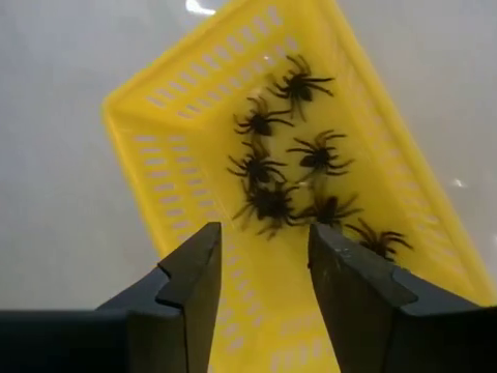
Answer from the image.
Operator: Looking at this wrist-camera photo, should the end effector go up or down to be pointed right at the yellow basket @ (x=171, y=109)? Reply in plain English.
Robot: In the gripper's camera frame, the direction toward the yellow basket is up.
Operator: L/R offset to the yellow basket from the tips (millimetres)? Reply in plain English.
Robot: The lateral move that lines the hand up with the yellow basket is 49 millimeters to the left.
Operator: Question for the scene: gripper goes 40 millimeters ahead in its facing direction — is the yellow basket still beyond it?
Robot: yes
